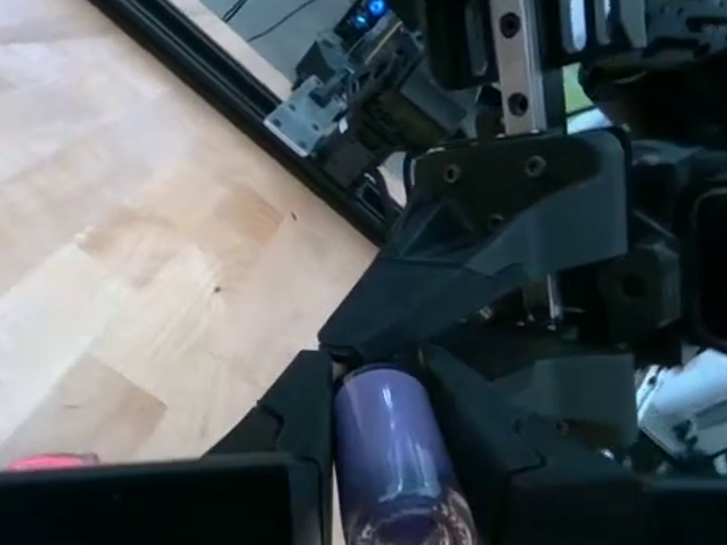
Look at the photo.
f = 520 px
Prompt: What's the camera depth reading for the purple nail polish bottle located at (386, 458)?
Response: 2.8 inches.

Prompt: Quick one: depth of the surface at (592, 397)?
Response: 5.2 inches.

Prompt: What's the length of the vector from the surface at (391, 104) to the surface at (267, 59)?
Response: 8.6 inches.

